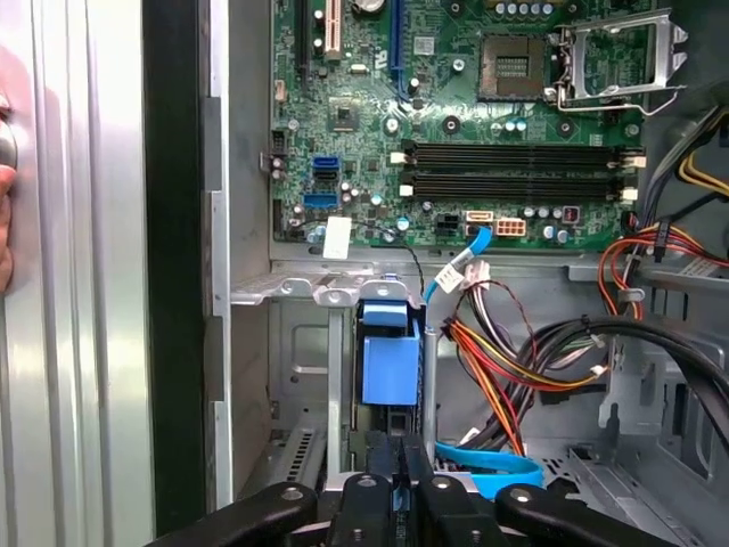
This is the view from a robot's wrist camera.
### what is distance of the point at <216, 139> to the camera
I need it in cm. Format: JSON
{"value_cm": 15.8}

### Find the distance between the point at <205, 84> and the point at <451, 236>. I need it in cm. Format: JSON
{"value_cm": 19.5}

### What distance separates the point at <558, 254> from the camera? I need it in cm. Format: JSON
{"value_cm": 31.7}

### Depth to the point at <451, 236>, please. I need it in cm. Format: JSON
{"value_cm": 30.8}

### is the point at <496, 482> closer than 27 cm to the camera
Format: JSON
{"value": true}

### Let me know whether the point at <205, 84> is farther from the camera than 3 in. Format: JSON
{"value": true}

